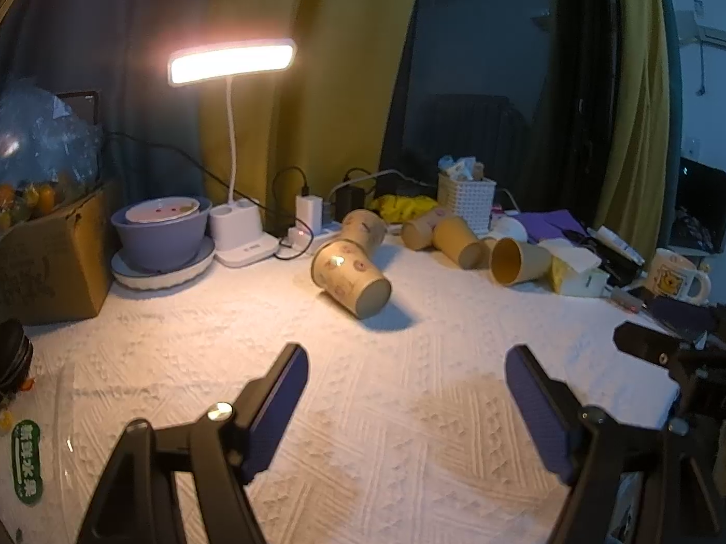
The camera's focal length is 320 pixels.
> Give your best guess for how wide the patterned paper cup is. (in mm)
About 61 mm.
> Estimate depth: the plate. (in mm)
About 328 mm.
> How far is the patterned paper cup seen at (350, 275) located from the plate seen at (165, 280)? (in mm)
About 252 mm.
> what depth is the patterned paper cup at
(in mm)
About 344 mm.
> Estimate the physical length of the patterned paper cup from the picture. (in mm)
About 100 mm.
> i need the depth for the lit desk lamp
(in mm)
About 265 mm.
